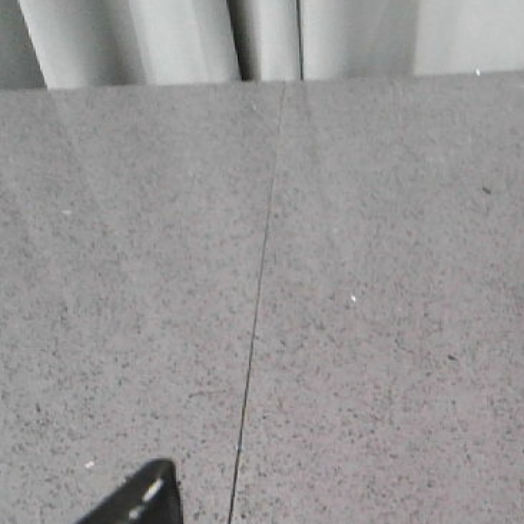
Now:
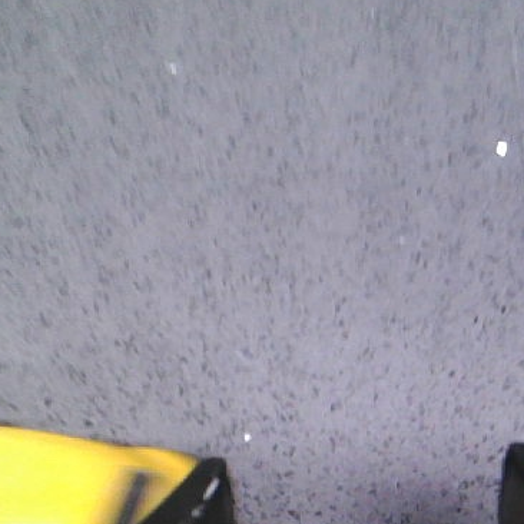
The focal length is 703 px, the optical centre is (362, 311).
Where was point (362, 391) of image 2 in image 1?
[142, 357]
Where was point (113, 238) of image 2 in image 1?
[15, 296]
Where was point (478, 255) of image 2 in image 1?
[226, 288]
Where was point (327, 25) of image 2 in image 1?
[163, 181]
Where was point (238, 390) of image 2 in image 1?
[70, 362]
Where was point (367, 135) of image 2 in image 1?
[175, 234]
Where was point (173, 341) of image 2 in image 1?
[39, 342]
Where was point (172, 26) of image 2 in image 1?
[71, 189]
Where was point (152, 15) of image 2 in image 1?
[60, 185]
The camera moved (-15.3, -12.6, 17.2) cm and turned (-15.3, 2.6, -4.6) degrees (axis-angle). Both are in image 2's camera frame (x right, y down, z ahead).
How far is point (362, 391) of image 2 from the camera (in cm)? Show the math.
Same point in image 1: (142, 357)
Lens distortion: small
With the camera's turn undone = (142, 357) rotated by (15.3, -2.6, 4.6) degrees = (106, 147)
Shift in x = 106 - 362 = -256 px
Pixels from centre = 106 - 362 = -256 px
Depth = (focal length * move right - pixels from centre * move ahead) / shift = (703 * (-15.3) - (-256) * 17.2) / (-256) = (-10755.9 - (-4403.2)) / (-256) = -6352.7 / (-256) = 24.8 cm
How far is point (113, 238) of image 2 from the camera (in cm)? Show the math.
Same point in image 1: (15, 296)
Lens distortion: small
With the camera's turn undone = (15, 296) rotated by (15.3, -2.6, 4.6) degrees = (-34, 68)
Shift in y = 68 - 238 = -170 px
Pixels from centre = 68 - 311 = -243 px
Depth = (focal length * move down - pixels from centre * move ahead) / shift = (703 * (-12.6) - (-243) * 17.2) / (-170) = (-8857.8 - (-4179.6)) / (-170) = -4678.2 / (-170) = 27.5 cm
